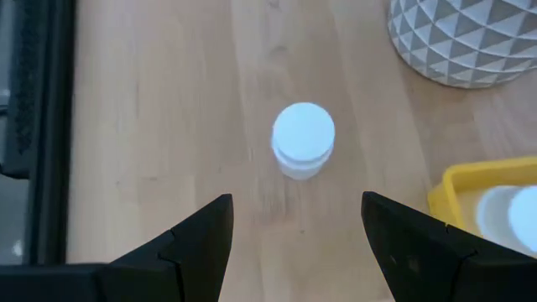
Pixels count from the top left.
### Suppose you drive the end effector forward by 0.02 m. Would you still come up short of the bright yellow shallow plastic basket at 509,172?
yes

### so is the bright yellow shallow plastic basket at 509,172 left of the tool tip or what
no

